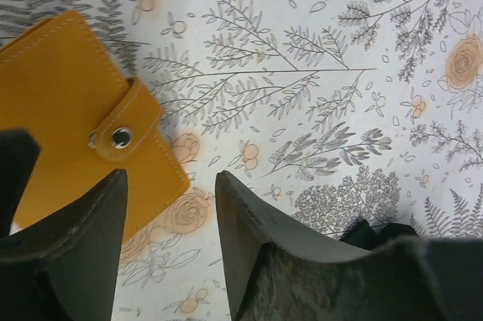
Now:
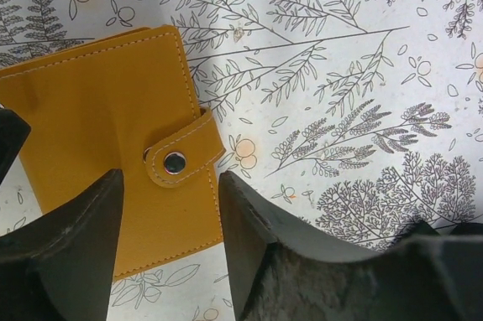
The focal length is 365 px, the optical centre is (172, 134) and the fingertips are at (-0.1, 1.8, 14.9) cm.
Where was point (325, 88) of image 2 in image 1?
[314, 109]
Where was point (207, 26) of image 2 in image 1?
[239, 47]
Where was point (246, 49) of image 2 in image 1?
[264, 70]
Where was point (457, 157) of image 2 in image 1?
[391, 173]
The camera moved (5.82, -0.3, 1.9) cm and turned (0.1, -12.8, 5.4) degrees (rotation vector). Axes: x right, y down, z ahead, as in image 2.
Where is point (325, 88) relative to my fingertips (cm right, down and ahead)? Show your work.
In image 1: (314, 109)
Lens distortion: small
Without the rotation = (314, 109) rotated by (-0.1, 12.8, -5.4) degrees = (415, 88)
Parallax in x = 415 - 325 = 90 px
Pixels from centre = 415 - 172 = 243 px
Depth = (focal length · move right - pixels from centre · move ahead) / parallax = (365 · 5.82 - 243 · 1.9) / 90 = (2124.3 - 461.7) / 90 = 1662.6 / 90 = 18.5 cm
Right of the camera = (x - centre x) · depth / focal length = (325 - 172) · 18.5 / 365 = 7.8 cm
Down from the camera = (y - centre y) · depth / focal length = (88 - 134) · 18.5 / 365 = -2.3 cm
From the fingertips = (right, down, depth) - fingertips = (7.8, -2.3, 18.5) - (-0.1, 1.8, 14.9) = (7.9, -4.1, 3.6) cm
Between the fingers? no
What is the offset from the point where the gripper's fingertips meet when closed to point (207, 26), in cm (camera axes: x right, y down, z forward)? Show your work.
In image 1: (239, 47)
Lens distortion: small
Without the rotation = (239, 47) rotated by (-0.1, 12.8, -5.4) degrees = (319, 32)
Parallax in x = 319 - 207 = 112 px
Pixels from centre = 319 - 172 = 147 px
Depth = (focal length · move right - pixels from centre · move ahead) / parallax = (365 · 5.82 - 147 · 1.9) / 112 = (2124.3 - 279.3) / 112 = 1845 / 112 = 16.5 cm
Right of the camera = (x - centre x) · depth / focal length = (207 - 172) · 16.5 / 365 = 1.6 cm
Down from the camera = (y - centre y) · depth / focal length = (26 - 134) · 16.5 / 365 = -4.9 cm
From the fingertips = (right, down, depth) - fingertips = (1.6, -4.9, 16.5) - (-0.1, 1.8, 14.9) = (1.7, -6.7, 1.6) cm
Between the fingers? no
